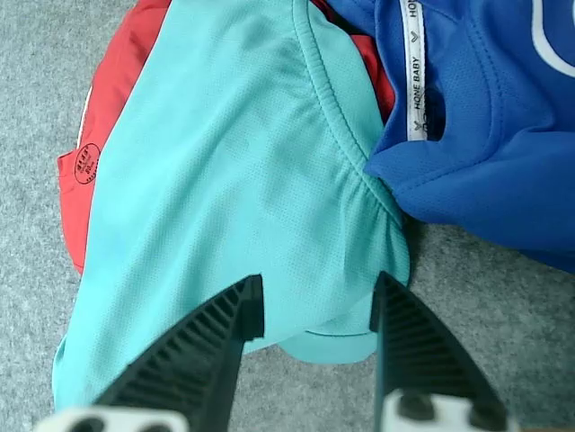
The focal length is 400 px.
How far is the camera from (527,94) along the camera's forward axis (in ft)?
0.511

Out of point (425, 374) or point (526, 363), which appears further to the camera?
point (526, 363)

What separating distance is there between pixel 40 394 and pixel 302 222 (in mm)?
274

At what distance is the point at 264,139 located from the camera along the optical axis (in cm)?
18.9

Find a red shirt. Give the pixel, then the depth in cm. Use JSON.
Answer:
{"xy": [109, 118], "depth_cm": 25.4}

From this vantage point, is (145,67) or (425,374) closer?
(425,374)

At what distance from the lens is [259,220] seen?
18.9 centimetres

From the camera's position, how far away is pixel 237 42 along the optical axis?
0.199 m

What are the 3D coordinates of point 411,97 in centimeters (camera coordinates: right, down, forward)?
(6.1, -5.8, 19.7)

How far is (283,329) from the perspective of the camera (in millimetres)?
189

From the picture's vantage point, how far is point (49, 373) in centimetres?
31.4

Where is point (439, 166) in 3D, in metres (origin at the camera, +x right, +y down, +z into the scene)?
(0.060, -0.020, 0.158)

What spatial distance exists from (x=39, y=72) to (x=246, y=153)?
0.865 ft

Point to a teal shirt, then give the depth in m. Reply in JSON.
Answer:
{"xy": [234, 180], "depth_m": 0.191}

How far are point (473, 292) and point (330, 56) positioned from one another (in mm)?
135

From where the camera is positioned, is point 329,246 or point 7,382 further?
point 7,382

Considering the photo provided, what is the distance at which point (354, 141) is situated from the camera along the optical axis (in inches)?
7.31

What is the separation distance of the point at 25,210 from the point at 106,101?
0.150 m

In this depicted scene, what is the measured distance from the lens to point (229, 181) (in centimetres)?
19.2
